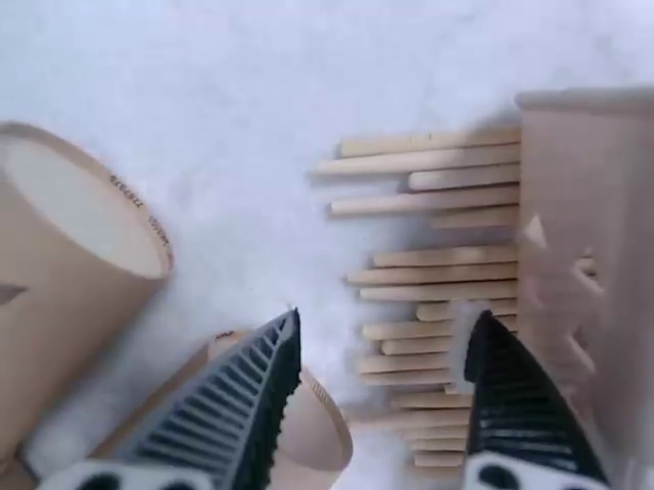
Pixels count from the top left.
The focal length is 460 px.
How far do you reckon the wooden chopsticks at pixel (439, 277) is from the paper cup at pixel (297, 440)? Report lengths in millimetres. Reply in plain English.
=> About 79 millimeters.
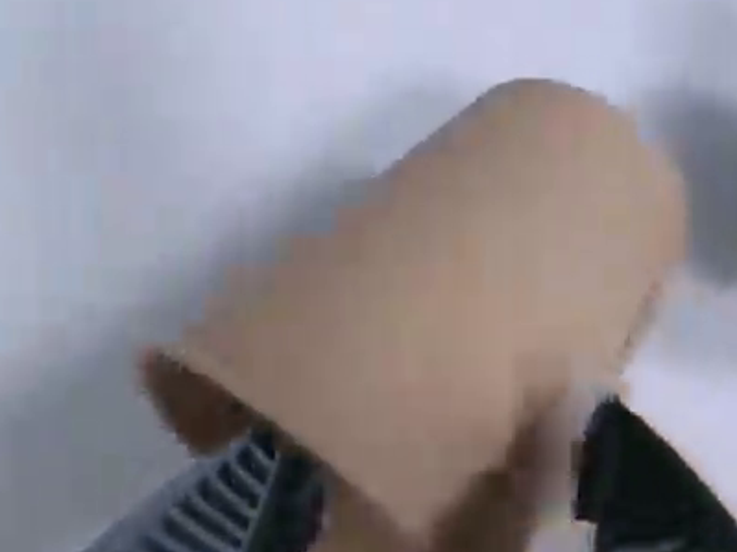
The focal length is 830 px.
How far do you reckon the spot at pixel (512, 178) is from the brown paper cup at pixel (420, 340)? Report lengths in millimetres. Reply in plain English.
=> About 37 millimeters.
